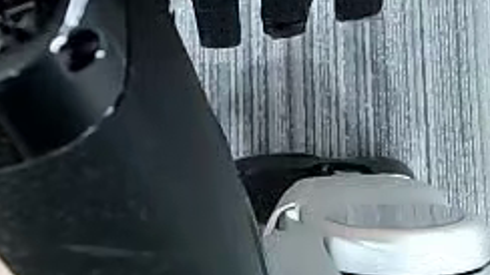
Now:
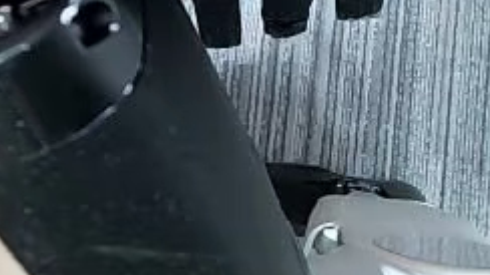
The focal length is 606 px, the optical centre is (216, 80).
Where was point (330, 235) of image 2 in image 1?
[291, 215]
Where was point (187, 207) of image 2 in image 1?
on the gripper
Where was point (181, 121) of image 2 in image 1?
on the gripper
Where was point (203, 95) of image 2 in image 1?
on the gripper
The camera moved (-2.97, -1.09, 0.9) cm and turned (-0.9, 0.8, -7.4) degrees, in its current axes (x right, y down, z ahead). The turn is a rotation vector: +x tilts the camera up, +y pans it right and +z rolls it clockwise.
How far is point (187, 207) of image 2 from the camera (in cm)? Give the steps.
Same point in image 1: it moves with the camera, so can't triangulate
Depth ≈ 7.2 cm
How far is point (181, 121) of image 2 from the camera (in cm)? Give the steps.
Same point in image 1: it moves with the camera, so can't triangulate
Depth ≈ 6.9 cm
